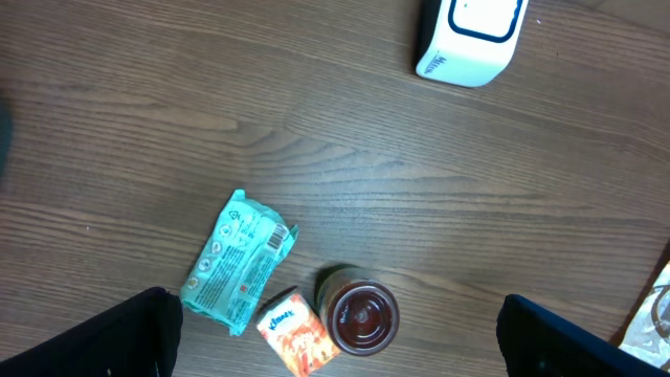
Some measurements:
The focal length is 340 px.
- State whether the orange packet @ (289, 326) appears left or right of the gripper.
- left
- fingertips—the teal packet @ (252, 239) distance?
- approximately 10.0 inches
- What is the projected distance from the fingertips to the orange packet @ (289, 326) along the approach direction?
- approximately 6.5 inches
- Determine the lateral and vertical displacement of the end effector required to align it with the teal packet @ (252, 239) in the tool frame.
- left by 3.2 inches, down by 4.7 inches
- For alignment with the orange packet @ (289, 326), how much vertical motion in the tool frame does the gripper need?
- down by 7.5 inches
